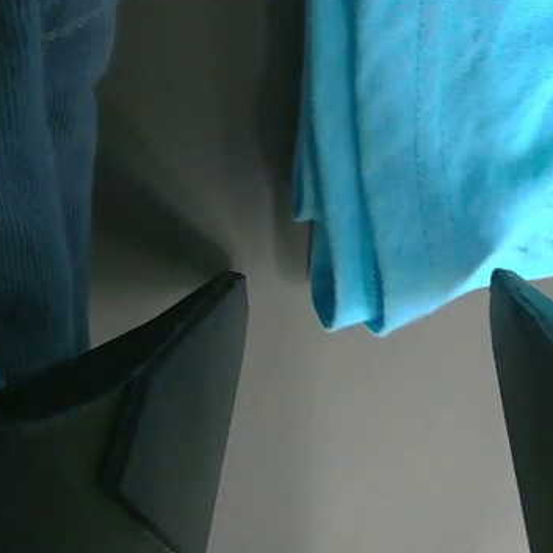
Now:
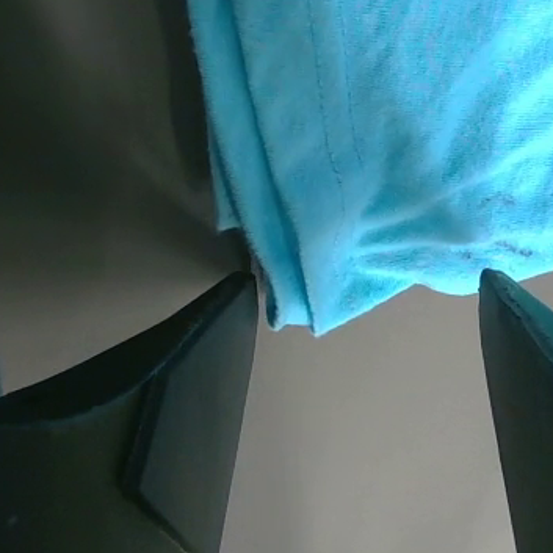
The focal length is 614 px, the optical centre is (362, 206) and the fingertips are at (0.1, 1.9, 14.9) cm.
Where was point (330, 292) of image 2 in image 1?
[401, 292]
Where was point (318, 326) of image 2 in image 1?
[384, 326]
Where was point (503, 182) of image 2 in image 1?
out of view
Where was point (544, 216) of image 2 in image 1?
out of view
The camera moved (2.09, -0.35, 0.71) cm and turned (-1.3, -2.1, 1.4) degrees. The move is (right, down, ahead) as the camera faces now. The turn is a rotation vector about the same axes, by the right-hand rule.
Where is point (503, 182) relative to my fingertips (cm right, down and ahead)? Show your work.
Same point in image 1: out of view, so can't triangulate
Estimated depth ≈ 14.1 cm
Right of the camera = (x − centre x) × depth ÷ focal length = (503 − 362) × 14.1 ÷ 614 = 3.2 cm
Down from the camera = (y − centre y) × depth ÷ focal length = (182 − 206) × 14.1 ÷ 614 = -0.6 cm
Offset = (right, down, depth) − fingertips = (3.2, -0.6, 14.1) − (0.1, 1.9, 14.9) = (3.1, -2.5, -0.8) cm
Is that point where the fingertips would close? no
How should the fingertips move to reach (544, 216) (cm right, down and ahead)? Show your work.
Same point in image 1: out of view, so can't triangulate
Estimated depth ≈ 15.0 cm
Right of the camera = (x − centre x) × depth ÷ focal length = (544 − 362) × 15.0 ÷ 614 = 4.4 cm
Down from the camera = (y − centre y) × depth ÷ focal length = (216 − 206) × 15.0 ÷ 614 = 0.2 cm
Offset = (right, down, depth) − fingertips = (4.4, 0.2, 15.0) − (0.1, 1.9, 14.9) = (4.3, -1.7, 0.1) cm
Is that point where the fingertips would close? maybe
